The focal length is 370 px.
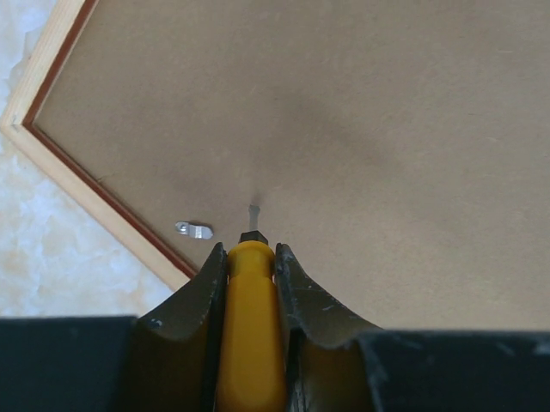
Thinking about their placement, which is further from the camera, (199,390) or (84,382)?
(199,390)

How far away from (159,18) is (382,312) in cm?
19.6

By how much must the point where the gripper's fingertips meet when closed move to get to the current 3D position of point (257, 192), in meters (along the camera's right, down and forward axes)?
(-0.001, -0.026, 0.053)

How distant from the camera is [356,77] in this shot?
17.8cm

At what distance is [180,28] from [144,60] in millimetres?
26

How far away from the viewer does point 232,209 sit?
0.207m

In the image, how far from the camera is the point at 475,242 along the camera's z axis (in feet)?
0.610

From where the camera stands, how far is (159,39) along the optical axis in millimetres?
192

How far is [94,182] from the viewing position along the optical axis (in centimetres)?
22.0

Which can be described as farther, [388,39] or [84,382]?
[388,39]

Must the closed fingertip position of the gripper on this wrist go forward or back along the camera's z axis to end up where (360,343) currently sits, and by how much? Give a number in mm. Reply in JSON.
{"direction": "back", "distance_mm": 106}

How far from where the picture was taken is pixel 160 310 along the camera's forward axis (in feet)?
0.271

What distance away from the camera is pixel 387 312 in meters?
0.204

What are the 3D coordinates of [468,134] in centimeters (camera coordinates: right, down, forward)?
(8.9, -3.3, 17.4)

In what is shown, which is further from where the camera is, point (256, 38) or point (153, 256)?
point (153, 256)

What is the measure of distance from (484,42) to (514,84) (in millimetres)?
23

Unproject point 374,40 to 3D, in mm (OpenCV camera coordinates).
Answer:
(45, -76, 172)

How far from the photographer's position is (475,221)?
0.184 m

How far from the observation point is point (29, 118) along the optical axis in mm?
214

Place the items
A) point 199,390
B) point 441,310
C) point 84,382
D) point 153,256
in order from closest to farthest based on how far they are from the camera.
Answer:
point 84,382, point 199,390, point 441,310, point 153,256

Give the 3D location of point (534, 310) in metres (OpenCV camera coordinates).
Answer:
(0.127, 0.052, 0.189)

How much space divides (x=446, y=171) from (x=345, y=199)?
0.049m

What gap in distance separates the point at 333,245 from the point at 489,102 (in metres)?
0.098

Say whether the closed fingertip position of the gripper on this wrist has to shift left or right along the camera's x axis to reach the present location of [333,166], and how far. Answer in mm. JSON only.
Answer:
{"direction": "right", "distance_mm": 37}

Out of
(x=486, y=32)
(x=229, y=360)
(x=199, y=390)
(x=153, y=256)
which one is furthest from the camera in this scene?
(x=153, y=256)

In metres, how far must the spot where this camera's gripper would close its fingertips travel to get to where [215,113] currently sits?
0.086

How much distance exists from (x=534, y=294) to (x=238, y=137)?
166 millimetres
